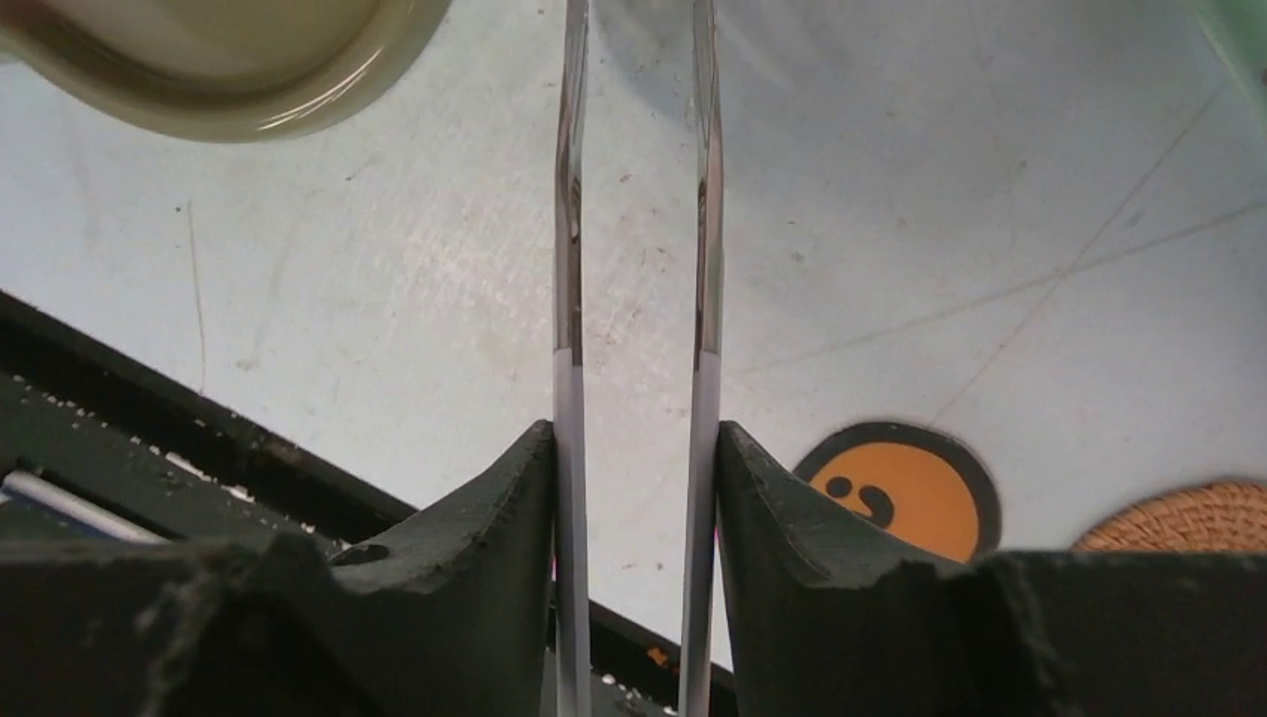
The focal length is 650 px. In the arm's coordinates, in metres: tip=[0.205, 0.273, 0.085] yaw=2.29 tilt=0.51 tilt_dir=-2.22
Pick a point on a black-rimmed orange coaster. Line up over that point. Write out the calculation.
Black-rimmed orange coaster: pixel (897, 486)
Where the gripper would land: (665, 325)
Offset right in the picture ≈ 0.086 m
Offset up in the picture ≈ -0.062 m
Picture right, in the arm's axes = (cos(yaw), sin(yaw)) = (cos(2.29), sin(2.29)) = (-0.659, 0.752)
Picture up, in the arm's axes = (-sin(yaw), cos(yaw)) = (-0.752, -0.659)
Move = offset right × picture right + offset up × picture up = 0.086 × (-0.659, 0.752) + (-0.062) × (-0.752, -0.659) = (-0.010, 0.106) m
Goal = tip + move = (0.205, 0.273) + (-0.010, 0.106) = (0.195, 0.379) m
Length of the move = √((-0.010)² + 0.106²) = 0.106 m
Lined up before moving (within 0.02 m)? 0.106 ≥ 0.02, so no
